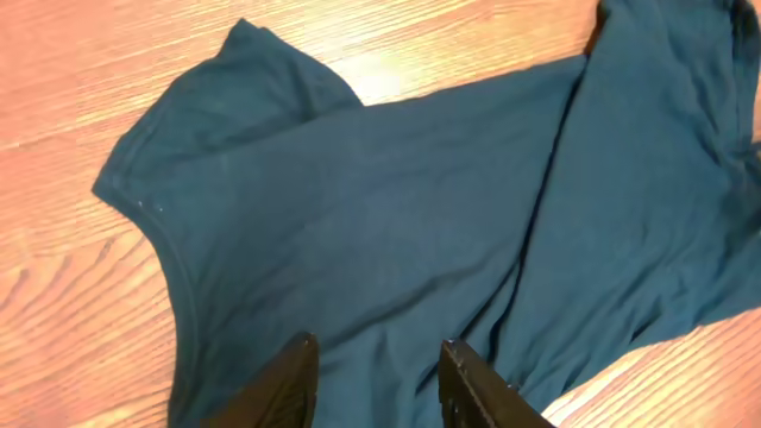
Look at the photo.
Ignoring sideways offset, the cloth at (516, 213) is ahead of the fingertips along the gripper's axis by 258 mm.
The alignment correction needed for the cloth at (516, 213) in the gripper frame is 127 mm right and 87 mm down.
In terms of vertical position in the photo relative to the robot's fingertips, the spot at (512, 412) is further down.
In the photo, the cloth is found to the right of the gripper.
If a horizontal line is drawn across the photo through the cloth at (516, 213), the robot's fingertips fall below it.
